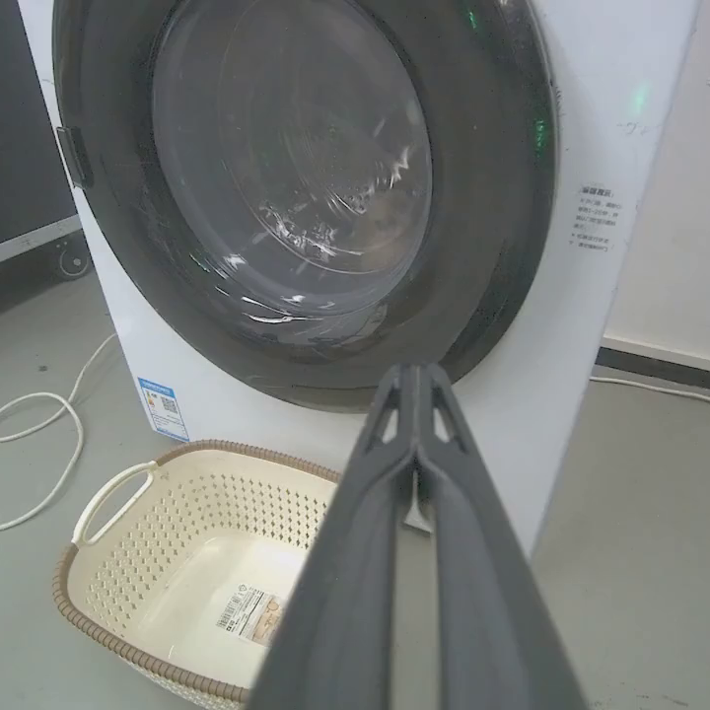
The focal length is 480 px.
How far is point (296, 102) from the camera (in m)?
0.45
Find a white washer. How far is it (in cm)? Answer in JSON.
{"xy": [285, 171], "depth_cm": 49.2}
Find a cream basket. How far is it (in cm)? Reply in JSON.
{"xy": [172, 585], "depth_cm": 59.7}
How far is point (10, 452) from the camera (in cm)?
78.2
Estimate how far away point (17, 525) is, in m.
0.67
